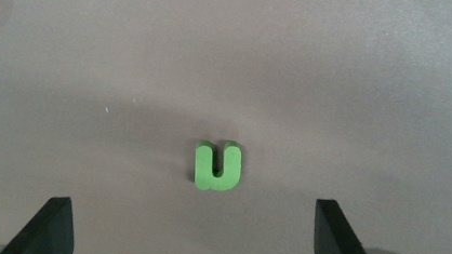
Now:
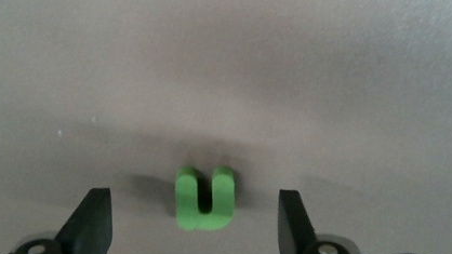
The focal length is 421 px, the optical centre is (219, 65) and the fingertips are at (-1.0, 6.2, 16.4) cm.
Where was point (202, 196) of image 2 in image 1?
[215, 162]
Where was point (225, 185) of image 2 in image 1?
[235, 154]
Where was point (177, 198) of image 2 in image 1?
[196, 164]
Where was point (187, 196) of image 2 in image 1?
[204, 162]
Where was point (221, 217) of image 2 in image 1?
[230, 180]
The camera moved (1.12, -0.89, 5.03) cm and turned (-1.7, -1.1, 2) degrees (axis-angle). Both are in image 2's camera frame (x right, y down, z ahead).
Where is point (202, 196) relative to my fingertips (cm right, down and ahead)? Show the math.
In image 1: (215, 162)
Lens distortion: small
Without the rotation = (215, 162) rotated by (1.7, 1.1, -2) degrees = (226, 149)
Parallax in y = 149 - 196 = -47 px
Pixels from centre = 149 - 65 = 84 px
Depth = (focal length * move down - pixels from centre * move ahead) / parallax = (421 * (-0.89) - 84 * 5.03) / (-47) = (-374.69 - 422.52) / (-47) = -797.21 / (-47) = 17.0 cm
Right of the camera = (x - centre x) * depth / focal length = (202 - 219) * 17.0 / 421 = -0.7 cm
Down from the camera = (y - centre y) * depth / focal length = (196 - 65) * 17.0 / 421 = 5.3 cm
Offset = (right, down, depth) - fingertips = (-0.7, 5.3, 17.0) - (-1.0, 6.2, 16.4) = (0.3, -0.9, 0.6) cm
Between the fingers? maybe
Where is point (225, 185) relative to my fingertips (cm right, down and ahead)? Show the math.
In image 1: (235, 154)
Lens distortion: small
Without the rotation = (235, 154) rotated by (1.7, 1.1, -2) degrees = (246, 140)
Parallax in y = 140 - 185 = -45 px
Pixels from centre = 140 - 65 = 75 px
Depth = (focal length * move down - pixels from centre * move ahead) / parallax = (421 * (-0.89) - 75 * 5.03) / (-45) = (-374.69 - 377.25) / (-45) = -751.94 / (-45) = 16.7 cm
Right of the camera = (x - centre x) * depth / focal length = (225 - 219) * 16.7 / 421 = 0.2 cm
Down from the camera = (y - centre y) * depth / focal length = (185 - 65) * 16.7 / 421 = 4.8 cm
Offset = (right, down, depth) - fingertips = (0.2, 4.8, 16.7) - (-1.0, 6.2, 16.4) = (1.2, -1.4, 0.3) cm
Between the fingers? maybe
